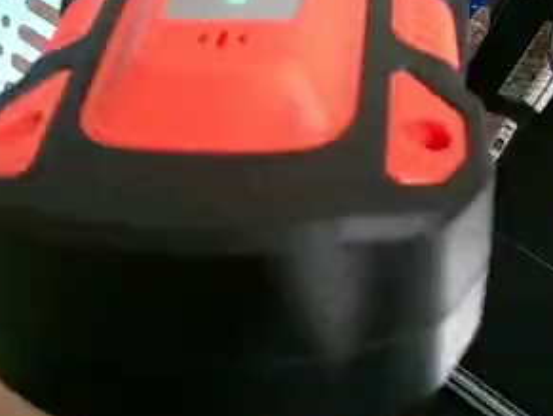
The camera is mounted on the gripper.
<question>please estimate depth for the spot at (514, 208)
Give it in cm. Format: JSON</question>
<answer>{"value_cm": 133.0}</answer>
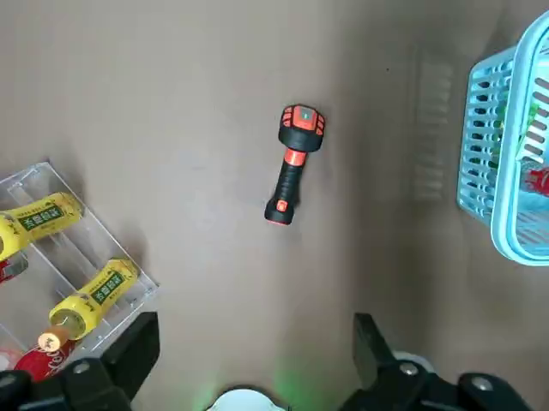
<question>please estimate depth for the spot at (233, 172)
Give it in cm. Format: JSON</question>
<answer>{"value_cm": 59.9}</answer>
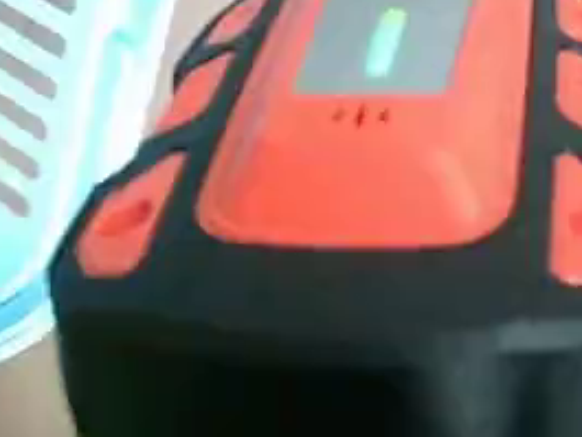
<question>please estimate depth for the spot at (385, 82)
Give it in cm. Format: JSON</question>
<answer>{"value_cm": 9.3}</answer>
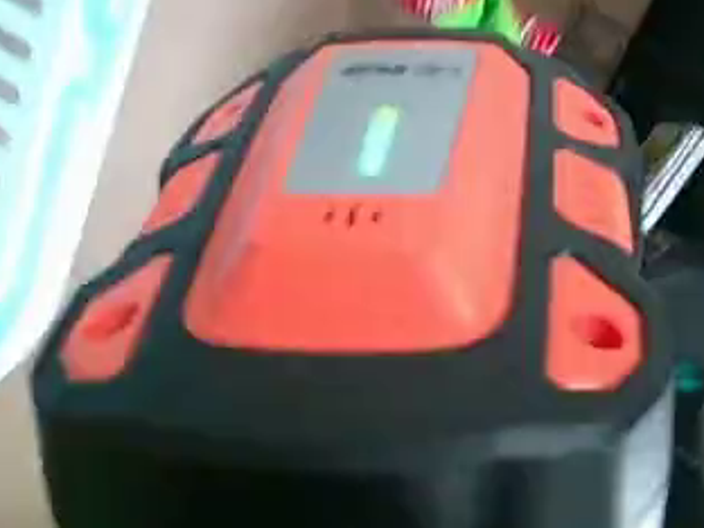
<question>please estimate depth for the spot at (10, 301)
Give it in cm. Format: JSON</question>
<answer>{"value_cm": 40.4}</answer>
